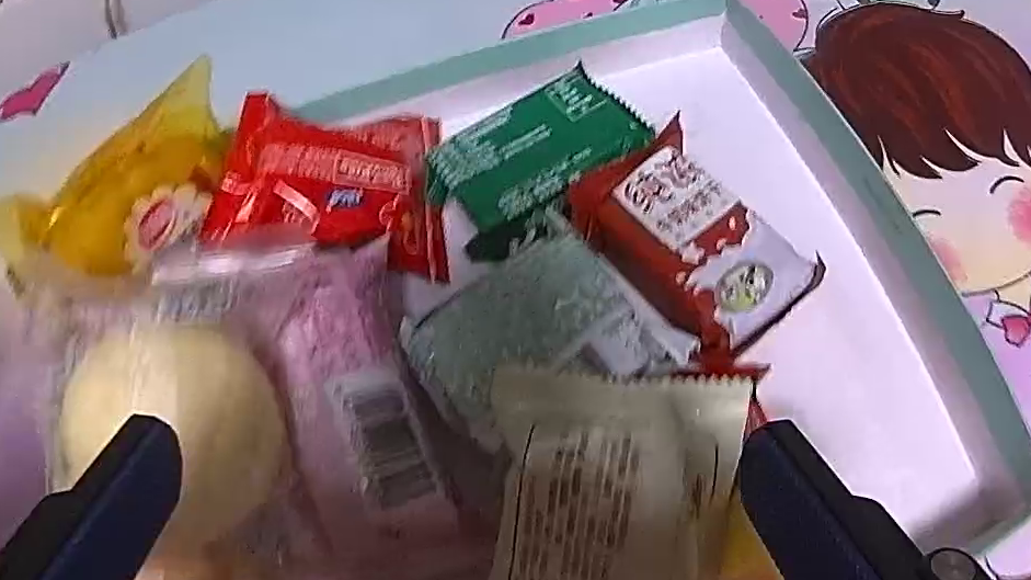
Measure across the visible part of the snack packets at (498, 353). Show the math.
True span ≈ 6.8 cm
Endpoints: (424, 389), (634, 289)
Span in the image = √((634 - 424)² + (389 - 289)²) = 233 px
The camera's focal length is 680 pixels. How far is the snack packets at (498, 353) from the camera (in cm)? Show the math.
Distance = focal length × true span / span in the image = 680 × 6.8 / 233 = 19.8 cm
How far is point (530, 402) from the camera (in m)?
0.168
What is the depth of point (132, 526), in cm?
8.2
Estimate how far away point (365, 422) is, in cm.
17.2
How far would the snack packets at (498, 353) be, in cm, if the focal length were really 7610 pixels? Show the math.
Distance = focal length × true span / span in the image = 7610 × 6.8 / 233 = 222.1 cm
